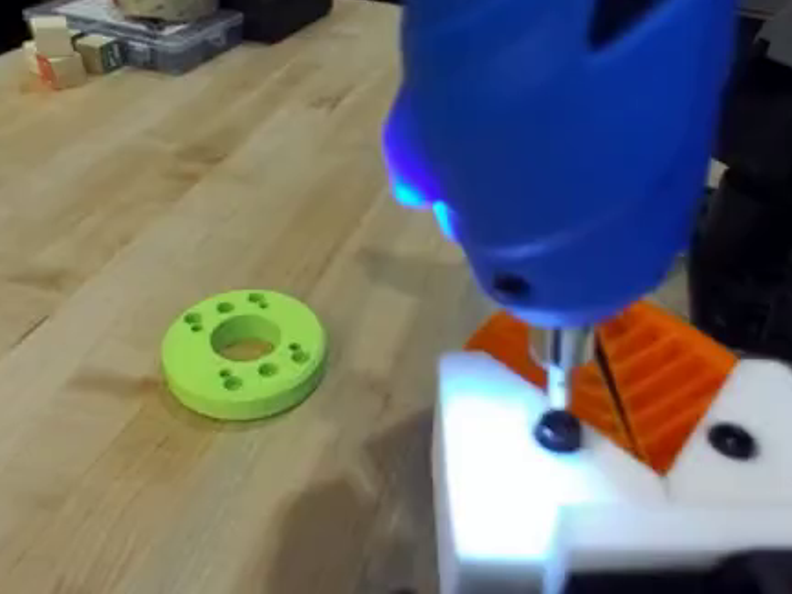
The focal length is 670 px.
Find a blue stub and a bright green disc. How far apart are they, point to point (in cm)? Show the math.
Blue stub: pixel (567, 26), depth ≈ 7.3 cm
Bright green disc: pixel (248, 384), depth ≈ 34.2 cm
Difference in the image plane ≈ 13.2 cm
Depth difference = 34.2 - 7.3 = 26.9 cm
Distance = √(difference in the image plane² + depth difference²) = √(13.2² + 26.9²) = 30.0 cm
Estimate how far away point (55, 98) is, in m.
0.630
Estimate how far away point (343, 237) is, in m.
0.487
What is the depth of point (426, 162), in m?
0.089
